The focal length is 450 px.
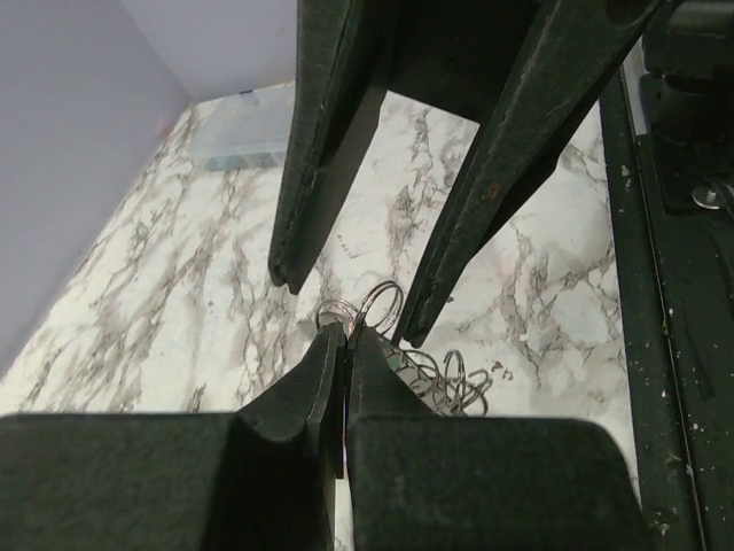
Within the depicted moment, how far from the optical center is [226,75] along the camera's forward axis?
830 millimetres

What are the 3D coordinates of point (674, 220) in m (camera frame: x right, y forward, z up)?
(0.261, 0.381, 0.052)

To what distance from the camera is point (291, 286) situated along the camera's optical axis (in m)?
0.119

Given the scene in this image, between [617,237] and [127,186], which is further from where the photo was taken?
[127,186]

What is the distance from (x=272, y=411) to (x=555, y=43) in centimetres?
8.6

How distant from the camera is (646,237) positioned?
390 mm

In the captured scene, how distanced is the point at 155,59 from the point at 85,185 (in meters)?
0.290

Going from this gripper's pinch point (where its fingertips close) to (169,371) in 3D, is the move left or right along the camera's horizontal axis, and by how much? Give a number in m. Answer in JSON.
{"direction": "left", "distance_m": 0.208}

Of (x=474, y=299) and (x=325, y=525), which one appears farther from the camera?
(x=474, y=299)

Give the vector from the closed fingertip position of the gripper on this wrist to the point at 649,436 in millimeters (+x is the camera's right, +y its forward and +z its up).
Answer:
(193, 148, -85)

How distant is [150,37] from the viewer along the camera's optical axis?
79.3 centimetres

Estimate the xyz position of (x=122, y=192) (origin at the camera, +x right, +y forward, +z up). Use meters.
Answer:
(-0.418, 0.749, 0.149)

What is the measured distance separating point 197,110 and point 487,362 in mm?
745

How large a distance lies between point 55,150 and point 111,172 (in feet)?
0.301

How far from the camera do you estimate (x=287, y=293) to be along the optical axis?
482mm

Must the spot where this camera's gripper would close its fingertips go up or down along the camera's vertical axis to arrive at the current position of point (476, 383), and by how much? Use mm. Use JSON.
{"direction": "down", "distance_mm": 63}

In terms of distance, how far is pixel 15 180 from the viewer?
599 mm

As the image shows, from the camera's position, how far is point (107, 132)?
72.3 centimetres

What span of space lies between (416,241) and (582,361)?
0.196 metres

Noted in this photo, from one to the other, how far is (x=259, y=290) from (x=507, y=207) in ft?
1.337

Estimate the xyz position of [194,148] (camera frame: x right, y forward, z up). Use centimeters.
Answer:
(-26.2, 66.4, 19.7)

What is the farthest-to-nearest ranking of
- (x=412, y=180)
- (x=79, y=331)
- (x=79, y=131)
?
(x=79, y=131) > (x=79, y=331) > (x=412, y=180)

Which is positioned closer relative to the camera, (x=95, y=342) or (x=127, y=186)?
(x=95, y=342)

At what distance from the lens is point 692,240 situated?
0.365 meters

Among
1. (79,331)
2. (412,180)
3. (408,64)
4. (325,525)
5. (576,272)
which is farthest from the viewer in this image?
(79,331)

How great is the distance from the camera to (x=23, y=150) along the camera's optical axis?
1.994 ft

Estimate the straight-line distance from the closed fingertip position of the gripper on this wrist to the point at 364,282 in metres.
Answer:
0.307
